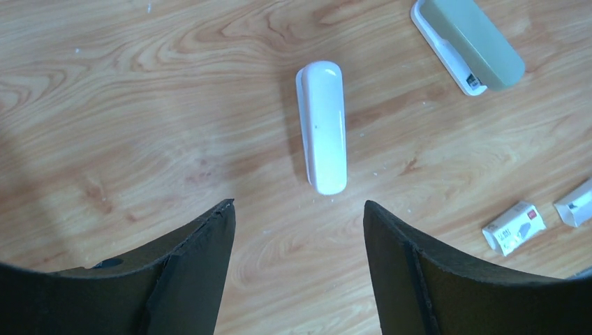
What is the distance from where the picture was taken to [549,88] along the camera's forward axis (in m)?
0.311

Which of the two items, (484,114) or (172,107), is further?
(484,114)

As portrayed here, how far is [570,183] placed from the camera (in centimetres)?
33.4

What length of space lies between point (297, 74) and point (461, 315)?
23.3 cm

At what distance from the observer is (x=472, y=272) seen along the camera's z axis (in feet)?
0.226

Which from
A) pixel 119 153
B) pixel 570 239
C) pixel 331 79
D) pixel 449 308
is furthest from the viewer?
pixel 570 239

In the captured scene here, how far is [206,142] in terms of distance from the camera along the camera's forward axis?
10.24 inches

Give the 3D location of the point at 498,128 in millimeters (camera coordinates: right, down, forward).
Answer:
(203, -43, 307)

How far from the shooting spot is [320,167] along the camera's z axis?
0.239 meters

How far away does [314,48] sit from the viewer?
0.865ft

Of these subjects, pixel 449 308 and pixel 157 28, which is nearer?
pixel 449 308

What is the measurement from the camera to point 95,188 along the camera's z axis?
0.250 meters

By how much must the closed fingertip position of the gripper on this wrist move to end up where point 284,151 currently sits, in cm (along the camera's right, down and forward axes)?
(-1.4, -3.5, 12.4)

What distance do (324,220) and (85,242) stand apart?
0.210 metres

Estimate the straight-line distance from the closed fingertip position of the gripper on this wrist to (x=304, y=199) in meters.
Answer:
0.134

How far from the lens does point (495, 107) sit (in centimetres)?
30.3

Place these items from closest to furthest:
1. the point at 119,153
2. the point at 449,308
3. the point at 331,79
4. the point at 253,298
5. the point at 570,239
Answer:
1. the point at 449,308
2. the point at 331,79
3. the point at 119,153
4. the point at 253,298
5. the point at 570,239

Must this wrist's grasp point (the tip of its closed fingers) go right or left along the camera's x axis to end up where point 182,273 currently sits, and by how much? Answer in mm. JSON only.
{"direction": "left", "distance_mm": 31}

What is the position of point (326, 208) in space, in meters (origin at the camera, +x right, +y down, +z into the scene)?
(0.024, 0.036, 0.288)

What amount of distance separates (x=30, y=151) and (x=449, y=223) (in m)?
0.385

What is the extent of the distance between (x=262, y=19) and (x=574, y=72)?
1.067ft

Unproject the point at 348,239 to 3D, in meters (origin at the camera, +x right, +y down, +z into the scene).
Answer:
(0.046, 0.068, 0.297)

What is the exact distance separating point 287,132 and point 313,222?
0.089m

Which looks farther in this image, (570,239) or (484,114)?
(570,239)

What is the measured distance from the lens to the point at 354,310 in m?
0.310

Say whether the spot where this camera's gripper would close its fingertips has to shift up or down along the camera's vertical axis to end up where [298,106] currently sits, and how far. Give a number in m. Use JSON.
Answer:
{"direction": "up", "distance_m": 0.074}
